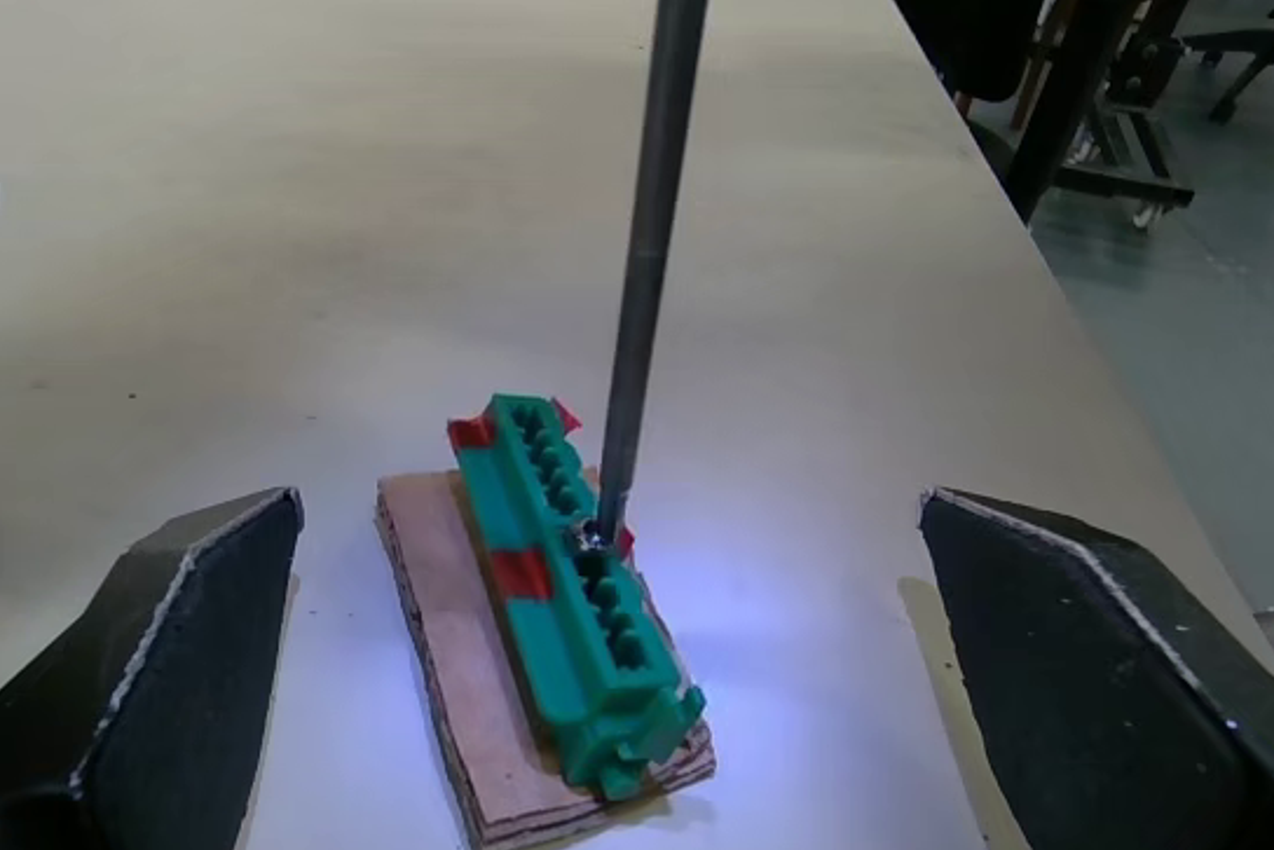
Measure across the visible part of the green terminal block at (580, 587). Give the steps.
Real size ≈ 1.4 cm
Edge pixels: (508, 621), (627, 566)
Size in the image = √((627 − 508)² + (621 − 566)²) = 131 px
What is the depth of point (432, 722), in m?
0.101
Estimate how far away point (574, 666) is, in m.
0.095
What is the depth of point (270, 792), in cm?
9.3
